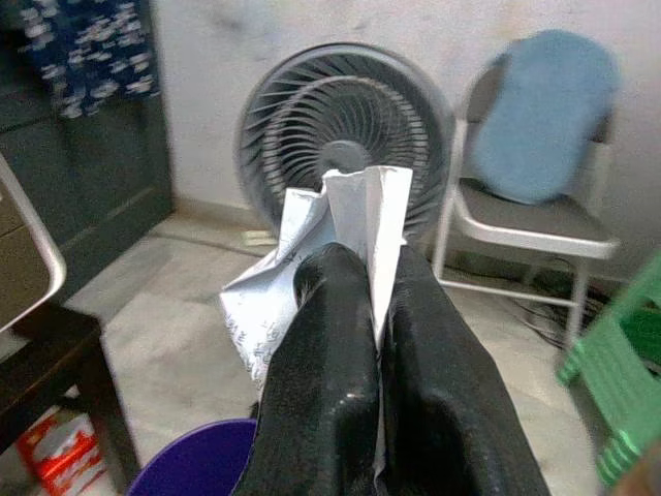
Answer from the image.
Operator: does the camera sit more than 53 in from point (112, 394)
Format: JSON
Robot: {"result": false}
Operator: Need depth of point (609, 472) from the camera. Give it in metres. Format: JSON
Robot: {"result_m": 0.87}
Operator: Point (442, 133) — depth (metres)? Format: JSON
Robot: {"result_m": 0.46}
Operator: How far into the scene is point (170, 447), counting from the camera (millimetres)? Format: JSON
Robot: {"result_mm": 567}
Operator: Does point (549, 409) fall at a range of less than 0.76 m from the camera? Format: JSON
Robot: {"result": false}
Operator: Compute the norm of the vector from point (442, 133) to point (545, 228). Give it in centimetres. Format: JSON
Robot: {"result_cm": 64}
